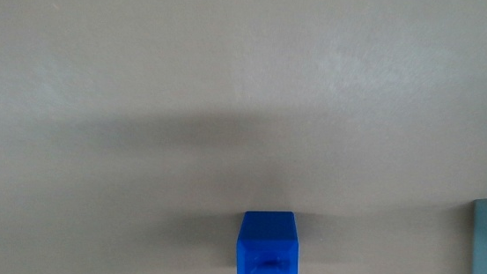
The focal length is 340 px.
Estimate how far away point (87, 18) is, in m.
0.276
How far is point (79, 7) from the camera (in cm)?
27.5
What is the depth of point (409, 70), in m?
0.284
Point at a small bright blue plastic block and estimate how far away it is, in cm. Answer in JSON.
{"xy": [268, 240], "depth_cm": 24.4}
